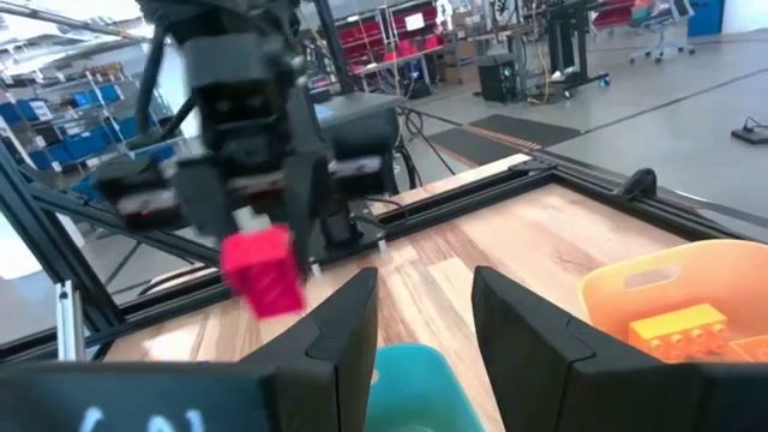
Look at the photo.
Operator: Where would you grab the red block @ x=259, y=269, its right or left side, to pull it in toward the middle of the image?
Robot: Right
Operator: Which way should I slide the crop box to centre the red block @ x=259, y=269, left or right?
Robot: Left
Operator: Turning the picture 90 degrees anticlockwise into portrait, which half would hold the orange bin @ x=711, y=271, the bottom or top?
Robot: Top
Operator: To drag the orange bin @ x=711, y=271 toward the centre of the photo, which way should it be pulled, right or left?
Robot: Left
